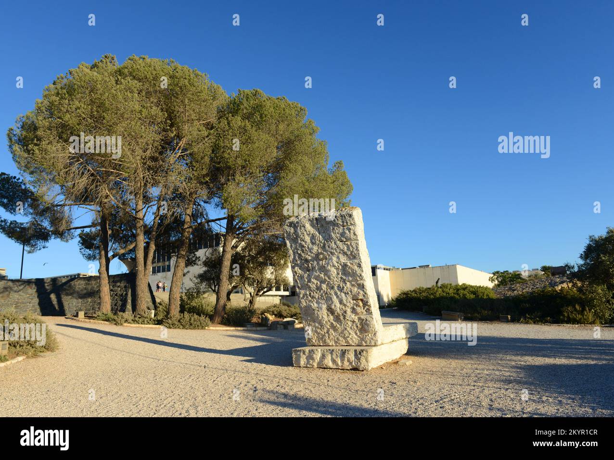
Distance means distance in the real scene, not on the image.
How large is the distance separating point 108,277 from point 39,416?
16067mm

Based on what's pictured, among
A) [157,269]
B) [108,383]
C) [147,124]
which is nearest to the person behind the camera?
[108,383]

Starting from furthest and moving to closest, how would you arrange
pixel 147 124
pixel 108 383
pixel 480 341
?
1. pixel 147 124
2. pixel 480 341
3. pixel 108 383

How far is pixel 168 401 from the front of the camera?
4.74 m

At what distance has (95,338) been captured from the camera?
36.0 feet

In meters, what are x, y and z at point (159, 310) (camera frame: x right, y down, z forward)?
(-5.69, 3.11, 15.96)

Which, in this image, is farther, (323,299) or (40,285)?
(40,285)

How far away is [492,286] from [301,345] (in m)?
35.6

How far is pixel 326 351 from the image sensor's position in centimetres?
648

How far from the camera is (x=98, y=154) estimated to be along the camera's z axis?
14416 mm

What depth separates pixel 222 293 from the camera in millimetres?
15648

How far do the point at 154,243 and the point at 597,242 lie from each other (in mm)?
17009

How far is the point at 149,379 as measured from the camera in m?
5.96

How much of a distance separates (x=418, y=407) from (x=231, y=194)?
37.5ft

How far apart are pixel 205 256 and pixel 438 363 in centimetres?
1474

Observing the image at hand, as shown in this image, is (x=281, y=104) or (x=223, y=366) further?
(x=281, y=104)

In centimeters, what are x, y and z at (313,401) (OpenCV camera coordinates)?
(8, 191, 461)

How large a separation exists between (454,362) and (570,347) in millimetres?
3399

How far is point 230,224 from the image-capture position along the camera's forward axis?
52.5 ft

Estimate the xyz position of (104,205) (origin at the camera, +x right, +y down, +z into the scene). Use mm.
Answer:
(-7969, -967, 16349)

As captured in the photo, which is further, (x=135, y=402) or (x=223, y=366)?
(x=223, y=366)

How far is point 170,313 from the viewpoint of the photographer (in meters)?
15.2
